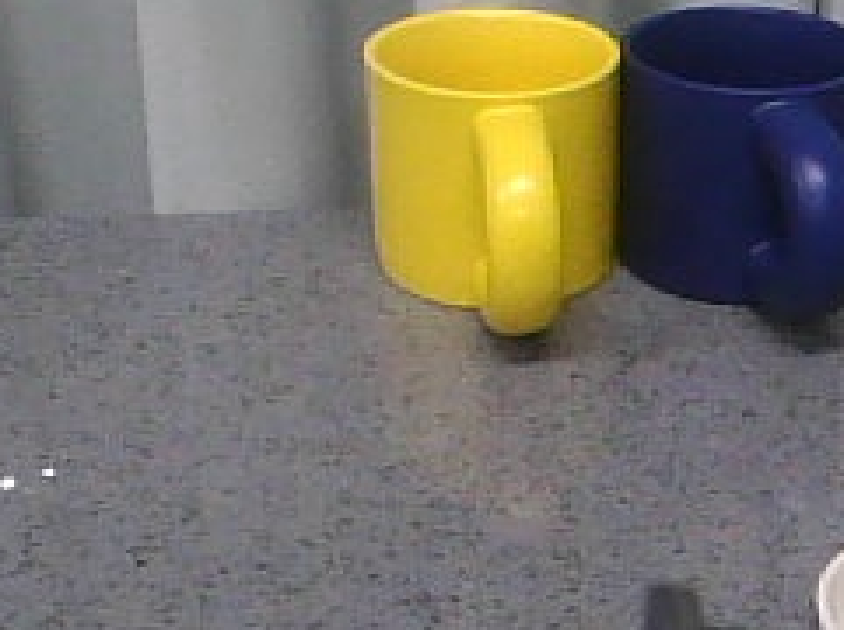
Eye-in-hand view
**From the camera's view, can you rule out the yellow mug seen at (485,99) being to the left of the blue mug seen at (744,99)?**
no

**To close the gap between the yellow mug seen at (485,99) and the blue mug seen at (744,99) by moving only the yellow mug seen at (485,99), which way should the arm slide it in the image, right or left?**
right

